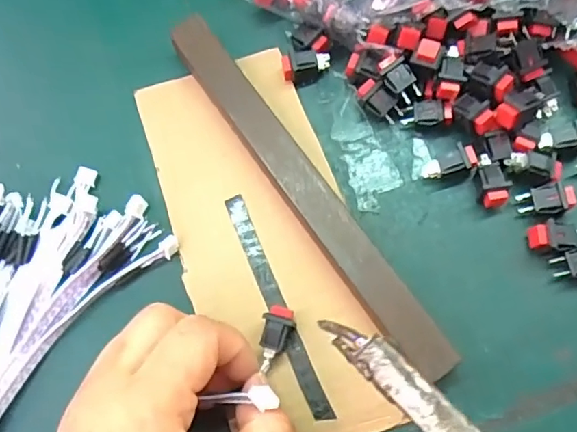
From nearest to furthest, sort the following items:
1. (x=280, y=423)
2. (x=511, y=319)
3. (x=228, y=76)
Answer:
(x=280, y=423) → (x=511, y=319) → (x=228, y=76)

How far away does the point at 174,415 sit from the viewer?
18.2 centimetres

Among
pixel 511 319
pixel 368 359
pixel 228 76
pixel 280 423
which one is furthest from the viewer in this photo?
pixel 228 76

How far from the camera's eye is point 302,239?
0.262m

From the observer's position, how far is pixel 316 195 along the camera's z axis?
0.253 metres

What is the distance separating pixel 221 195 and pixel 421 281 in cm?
10.6

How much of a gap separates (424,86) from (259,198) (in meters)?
0.100

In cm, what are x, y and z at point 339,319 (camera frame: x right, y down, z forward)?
(2.3, 4.7, 24.7)

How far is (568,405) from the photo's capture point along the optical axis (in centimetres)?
23.6

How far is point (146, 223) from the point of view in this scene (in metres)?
0.269

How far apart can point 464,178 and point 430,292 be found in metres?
0.061

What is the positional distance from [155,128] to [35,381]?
135 mm

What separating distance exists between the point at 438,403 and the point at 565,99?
19.0 cm

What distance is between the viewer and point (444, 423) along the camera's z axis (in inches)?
6.78

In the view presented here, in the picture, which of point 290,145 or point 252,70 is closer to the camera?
point 290,145

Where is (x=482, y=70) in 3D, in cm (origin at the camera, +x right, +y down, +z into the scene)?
(9.4, -7.1, 26.4)

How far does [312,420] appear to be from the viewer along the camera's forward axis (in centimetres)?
23.6

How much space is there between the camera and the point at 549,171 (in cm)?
25.8

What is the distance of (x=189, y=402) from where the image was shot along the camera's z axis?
0.191 m

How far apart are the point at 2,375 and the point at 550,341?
24.3 cm

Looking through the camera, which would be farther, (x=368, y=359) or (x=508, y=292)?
(x=508, y=292)

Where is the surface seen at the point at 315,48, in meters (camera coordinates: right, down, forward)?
(0.014, -0.088, 0.285)

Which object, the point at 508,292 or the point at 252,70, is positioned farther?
the point at 252,70
